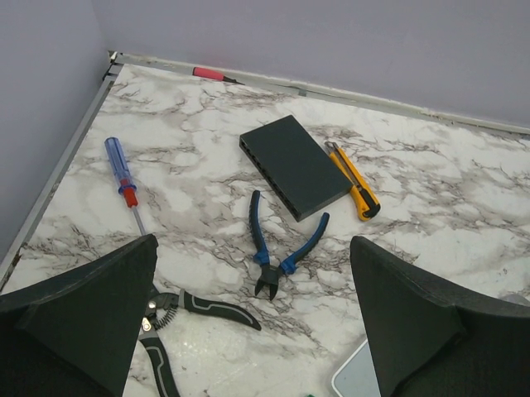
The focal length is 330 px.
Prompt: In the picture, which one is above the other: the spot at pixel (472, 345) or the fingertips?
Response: The fingertips appear above the spot at pixel (472, 345) in the picture.

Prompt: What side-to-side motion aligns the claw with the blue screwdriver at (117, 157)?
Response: 8.1 inches to the left to line up with the blue screwdriver at (117, 157).

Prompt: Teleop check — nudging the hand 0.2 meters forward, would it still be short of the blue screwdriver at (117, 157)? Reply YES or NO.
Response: YES

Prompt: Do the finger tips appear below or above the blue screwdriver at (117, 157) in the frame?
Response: In the frame, the finger tips are below the blue screwdriver at (117, 157).

